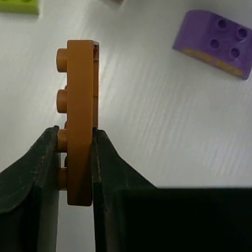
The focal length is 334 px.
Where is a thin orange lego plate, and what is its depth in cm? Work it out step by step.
Location: (81, 91)
Edge pixels: (77, 40), (77, 205)
Size in the image = 205 - 40 = 165 px
True size ≈ 6.2 cm
Distance = focal length * true size / size in the image = 334 * 6.2 / 165 = 12.6 cm
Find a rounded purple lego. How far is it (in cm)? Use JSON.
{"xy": [216, 43], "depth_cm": 24.1}
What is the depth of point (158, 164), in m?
0.248
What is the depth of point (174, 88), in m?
0.255
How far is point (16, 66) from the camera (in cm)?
25.1
